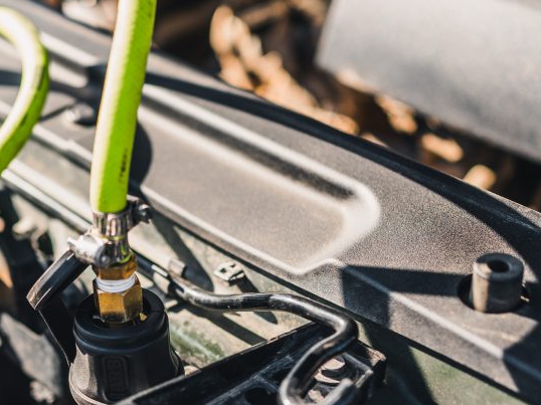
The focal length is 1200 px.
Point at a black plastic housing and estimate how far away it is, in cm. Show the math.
Location: (120, 355)
Edges: (69, 383), (168, 329)
Size in the image = √((168 − 69)² + (383 − 329)²) = 113 px
True size ≈ 4.4 cm
Depth = focal length × true size / size in the image = 1200 × 4.4 / 113 = 46.7 cm
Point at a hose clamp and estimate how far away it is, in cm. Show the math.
Location: (110, 235)
Edges: (79, 260), (147, 205)
Size in the image = √((147 − 79)² + (260 − 205)²) = 87 px
True size ≈ 3.3 cm
Depth = focal length × true size / size in the image = 1200 × 3.3 / 87 = 45.5 cm
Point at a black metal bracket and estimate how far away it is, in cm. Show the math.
Location: (306, 363)
Edges: (154, 268), (360, 402)
Size in the image = √((360 − 154)² + (402 − 268)²) = 246 px
True size ≈ 8.9 cm
Depth = focal length × true size / size in the image = 1200 × 8.9 / 246 = 43.4 cm
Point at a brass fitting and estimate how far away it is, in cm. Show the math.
Location: (119, 292)
Edges: (119, 263), (120, 323)
Size in the image = √((120 − 119)² + (323 − 263)²) = 60 px
True size ≈ 2.3 cm
Depth = focal length × true size / size in the image = 1200 × 2.3 / 60 = 46.0 cm
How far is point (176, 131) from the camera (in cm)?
58.5
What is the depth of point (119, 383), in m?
0.474
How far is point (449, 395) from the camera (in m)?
0.459
